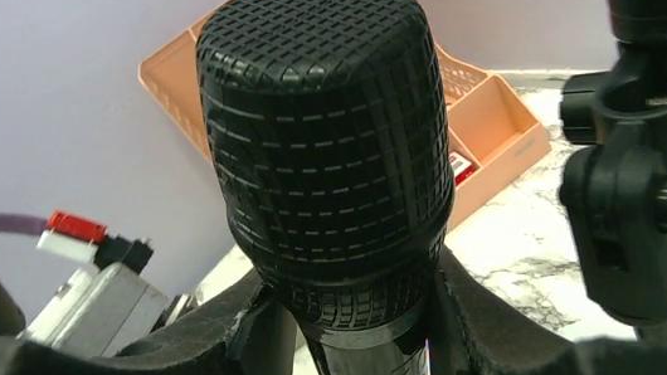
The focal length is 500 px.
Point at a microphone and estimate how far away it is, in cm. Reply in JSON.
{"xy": [321, 84], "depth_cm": 6.8}
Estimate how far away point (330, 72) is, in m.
0.07
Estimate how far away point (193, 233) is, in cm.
76.9
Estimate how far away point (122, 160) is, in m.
0.69
